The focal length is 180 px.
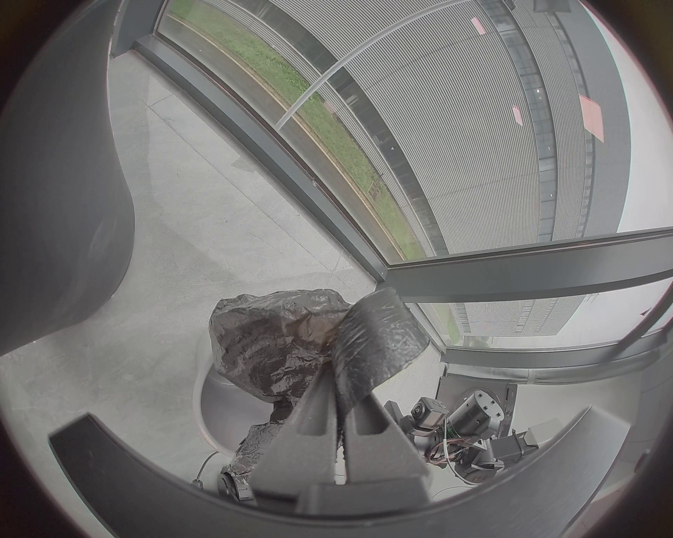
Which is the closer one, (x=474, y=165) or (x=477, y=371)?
(x=474, y=165)

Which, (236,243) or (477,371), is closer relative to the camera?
(236,243)

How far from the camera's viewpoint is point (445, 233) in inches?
22.27

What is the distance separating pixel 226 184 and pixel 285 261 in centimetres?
27.0

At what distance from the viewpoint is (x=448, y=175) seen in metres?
0.401

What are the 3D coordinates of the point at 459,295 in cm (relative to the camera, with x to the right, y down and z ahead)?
(43.9, 9.1, 57.1)

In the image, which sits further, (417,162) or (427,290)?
(427,290)

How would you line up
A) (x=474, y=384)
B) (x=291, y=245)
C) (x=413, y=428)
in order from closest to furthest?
(x=413, y=428) < (x=291, y=245) < (x=474, y=384)

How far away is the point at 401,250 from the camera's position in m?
0.711

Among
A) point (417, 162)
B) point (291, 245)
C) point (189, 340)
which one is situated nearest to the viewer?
point (189, 340)

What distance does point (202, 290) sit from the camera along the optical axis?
356mm

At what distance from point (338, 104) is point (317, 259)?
45.3cm

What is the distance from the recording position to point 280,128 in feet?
1.424

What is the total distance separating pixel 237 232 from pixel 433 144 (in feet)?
1.752

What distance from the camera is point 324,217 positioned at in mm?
600

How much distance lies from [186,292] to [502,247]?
93.9 cm

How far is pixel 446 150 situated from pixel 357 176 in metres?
0.260

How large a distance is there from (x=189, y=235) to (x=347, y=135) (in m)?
0.461

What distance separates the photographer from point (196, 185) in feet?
1.133

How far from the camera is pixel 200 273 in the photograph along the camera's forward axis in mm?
354

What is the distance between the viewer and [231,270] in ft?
1.335

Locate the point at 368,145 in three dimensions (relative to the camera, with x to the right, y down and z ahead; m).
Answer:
(0.084, -0.328, 0.415)

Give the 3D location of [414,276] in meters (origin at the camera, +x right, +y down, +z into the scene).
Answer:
(0.330, 0.025, 0.733)
